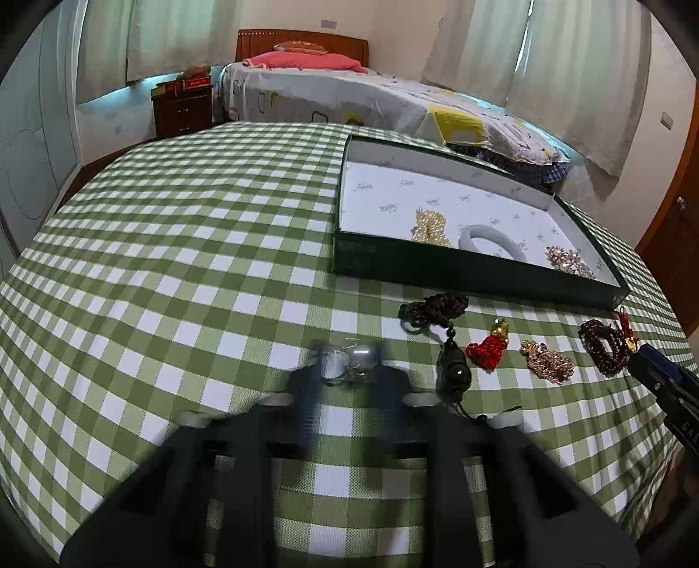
### Of the two, the round table at x=175, y=271 and the surface at x=176, y=211, which one is farther back?
the surface at x=176, y=211

### Which one is closer up, the red knot charm at x=487, y=350 or the surface at x=500, y=199?
the red knot charm at x=487, y=350

### Which one is farther, camera-wise: the surface at x=168, y=379 or the surface at x=415, y=291?
the surface at x=415, y=291

